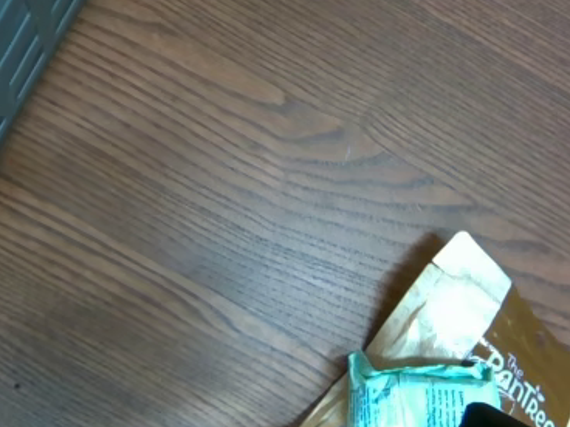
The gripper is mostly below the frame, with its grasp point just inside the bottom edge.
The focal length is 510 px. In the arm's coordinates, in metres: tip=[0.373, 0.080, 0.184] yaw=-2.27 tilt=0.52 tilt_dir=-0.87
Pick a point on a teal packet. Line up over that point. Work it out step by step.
Teal packet: at (408, 401)
Where the gripper would land: (177, 324)
Gap right in the picture ≈ 0.114 m
Gap up in the picture ≈ -0.033 m
Picture right, in the arm's axes = (cos(yaw), sin(yaw)) = (cos(-2.27), sin(-2.27)) = (-0.644, -0.765)
Picture up, in the arm's axes = (-sin(yaw), cos(yaw)) = (0.765, -0.644)
Move = gap right × picture right + gap up × picture up = 0.114 × (-0.644, -0.765) + (-0.033) × (0.765, -0.644) = (-0.099, -0.066) m
Target = tip + move = (0.373, 0.080) + (-0.099, -0.066) = (0.274, 0.014) m
Length of the move = √((-0.099)² + (-0.066)²) = 0.119 m
Lined up already (within 0.02 m)? 0.119 ≥ 0.02, so no
